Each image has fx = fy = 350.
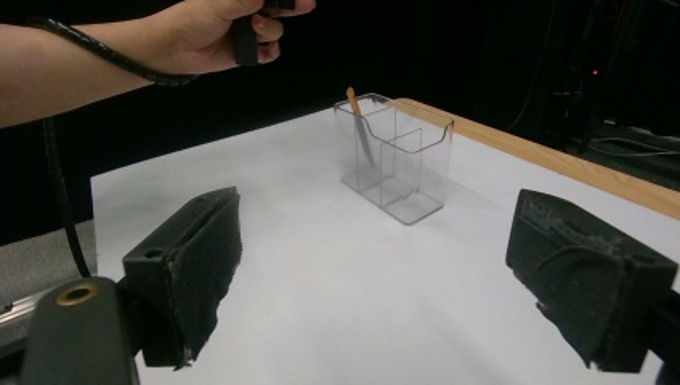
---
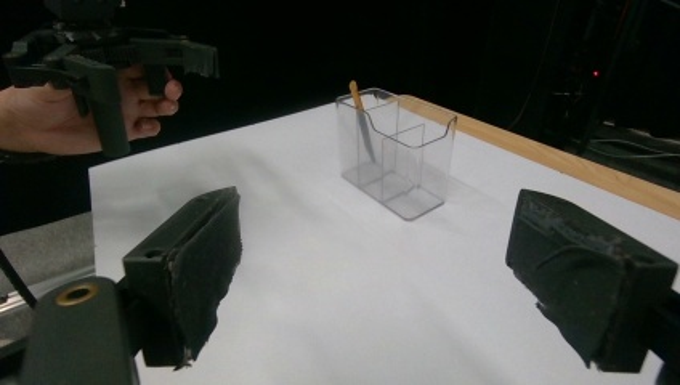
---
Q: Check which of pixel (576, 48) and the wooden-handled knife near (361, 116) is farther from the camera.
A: Between pixel (576, 48) and the wooden-handled knife near (361, 116), the greater distance from the camera belongs to pixel (576, 48).
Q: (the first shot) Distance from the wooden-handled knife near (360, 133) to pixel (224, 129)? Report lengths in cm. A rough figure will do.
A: The direct distance between pixel (224, 129) and the wooden-handled knife near (360, 133) works out to 110 centimetres.
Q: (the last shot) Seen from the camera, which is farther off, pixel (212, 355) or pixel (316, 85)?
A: Looking at pixel (212, 355) and pixel (316, 85), the one further back is pixel (316, 85).
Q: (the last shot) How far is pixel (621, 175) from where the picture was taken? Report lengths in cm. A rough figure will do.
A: Relative to the camera, pixel (621, 175) sits at a depth of 43 centimetres.
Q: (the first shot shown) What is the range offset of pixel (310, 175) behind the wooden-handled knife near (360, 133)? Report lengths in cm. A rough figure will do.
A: Depth-wise, pixel (310, 175) exceeds the wooden-handled knife near (360, 133) by 10 centimetres.
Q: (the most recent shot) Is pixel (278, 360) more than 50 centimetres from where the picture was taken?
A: No
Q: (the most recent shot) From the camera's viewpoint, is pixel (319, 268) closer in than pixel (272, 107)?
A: Yes
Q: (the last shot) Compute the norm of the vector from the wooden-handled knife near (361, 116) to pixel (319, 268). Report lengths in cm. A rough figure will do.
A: As the crow flies, the wooden-handled knife near (361, 116) to pixel (319, 268) is 16 centimetres.
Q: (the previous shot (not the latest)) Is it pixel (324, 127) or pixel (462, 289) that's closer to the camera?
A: Comparing pixel (324, 127) and pixel (462, 289), the smaller distance from the camera belongs to pixel (462, 289).
